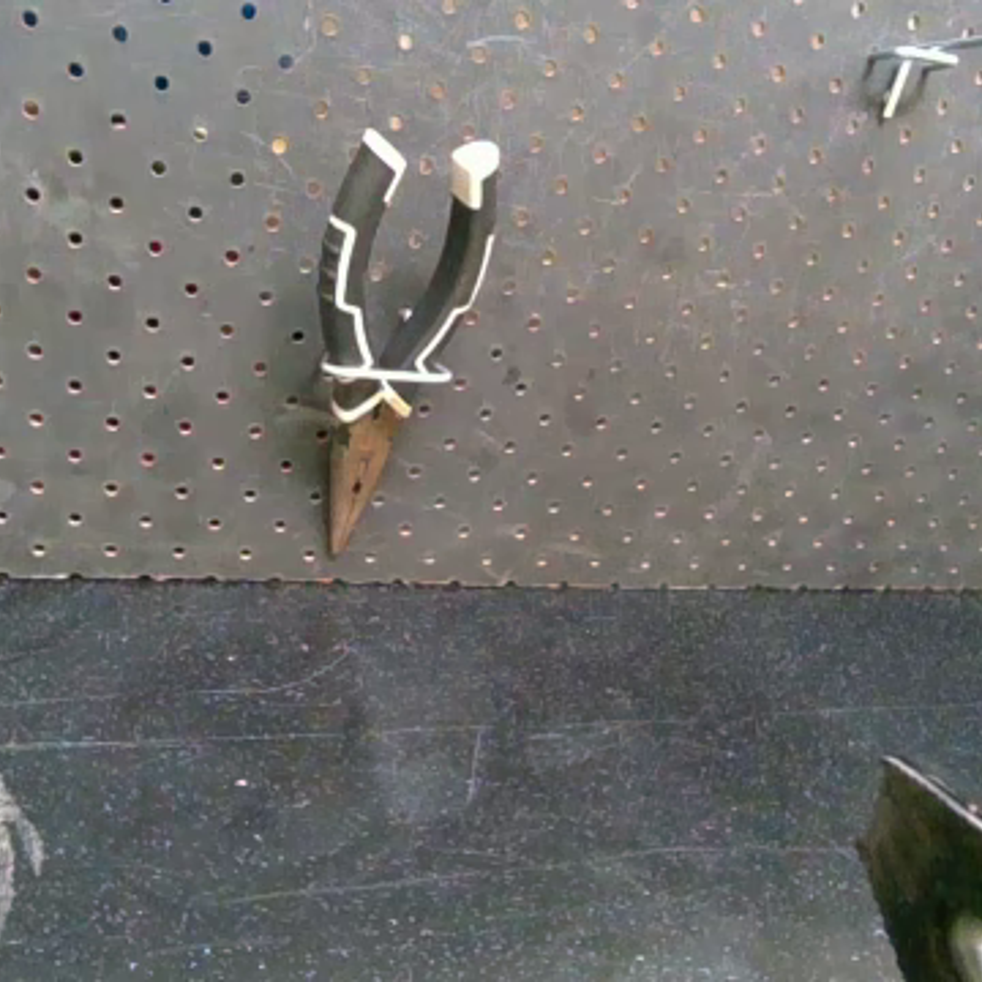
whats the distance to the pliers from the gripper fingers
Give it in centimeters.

21.9 centimeters.

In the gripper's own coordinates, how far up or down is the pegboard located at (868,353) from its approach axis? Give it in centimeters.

Down: 4.4 centimeters.

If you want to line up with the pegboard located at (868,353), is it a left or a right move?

Right.

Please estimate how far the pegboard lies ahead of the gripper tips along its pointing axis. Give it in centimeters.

31.6 centimeters.

